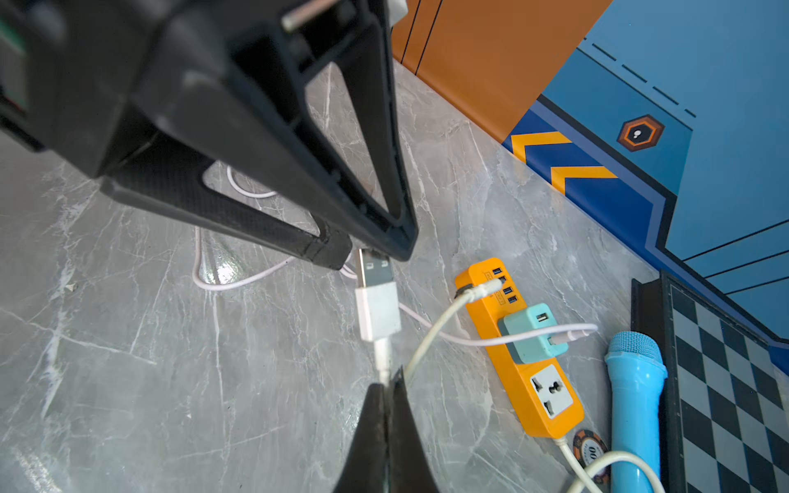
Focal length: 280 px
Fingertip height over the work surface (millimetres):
164
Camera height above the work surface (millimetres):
268
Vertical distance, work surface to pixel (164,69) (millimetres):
239
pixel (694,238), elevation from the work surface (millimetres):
48
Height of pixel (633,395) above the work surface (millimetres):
33
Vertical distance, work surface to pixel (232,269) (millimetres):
0
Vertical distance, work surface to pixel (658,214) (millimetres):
44
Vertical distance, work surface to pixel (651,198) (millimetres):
55
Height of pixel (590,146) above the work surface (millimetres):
61
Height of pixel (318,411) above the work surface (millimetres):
0
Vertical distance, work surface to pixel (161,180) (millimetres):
194
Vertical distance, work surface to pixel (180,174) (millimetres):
193
